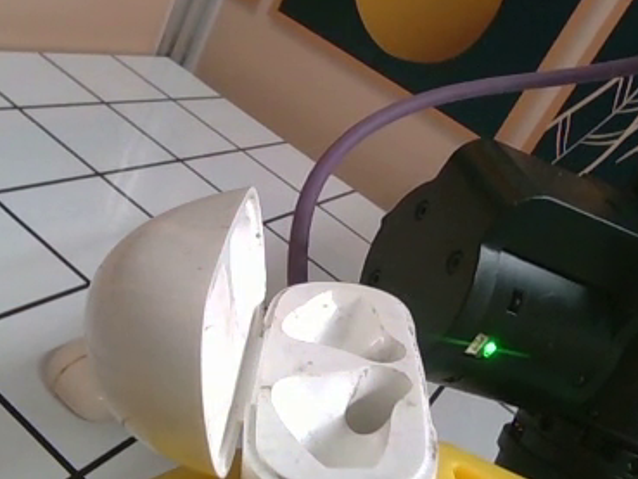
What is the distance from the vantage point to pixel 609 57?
26.84 inches

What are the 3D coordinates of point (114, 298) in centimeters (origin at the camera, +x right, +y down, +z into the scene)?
(-2.2, 0.6, 7.4)

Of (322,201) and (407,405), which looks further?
(322,201)

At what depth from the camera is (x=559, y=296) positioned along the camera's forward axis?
0.183 meters

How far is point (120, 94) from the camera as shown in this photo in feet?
2.225

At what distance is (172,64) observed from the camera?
0.827m

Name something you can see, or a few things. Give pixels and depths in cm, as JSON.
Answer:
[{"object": "charging case", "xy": [341, 450], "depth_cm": 7.1}]

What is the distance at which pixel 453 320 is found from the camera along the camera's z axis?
17.4cm

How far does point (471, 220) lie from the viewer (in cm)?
18.1

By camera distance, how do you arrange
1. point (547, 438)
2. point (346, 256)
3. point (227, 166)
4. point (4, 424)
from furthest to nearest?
point (227, 166) > point (346, 256) > point (4, 424) > point (547, 438)

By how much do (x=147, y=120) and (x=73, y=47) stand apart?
0.610ft

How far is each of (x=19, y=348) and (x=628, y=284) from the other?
0.291 metres

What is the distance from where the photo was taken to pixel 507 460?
235 mm

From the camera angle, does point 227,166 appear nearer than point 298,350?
No

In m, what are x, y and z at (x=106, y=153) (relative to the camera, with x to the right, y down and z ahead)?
(-0.177, -0.072, 0.565)

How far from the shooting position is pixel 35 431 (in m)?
0.312

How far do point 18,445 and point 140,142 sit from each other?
1.179ft

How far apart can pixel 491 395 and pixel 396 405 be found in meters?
0.129
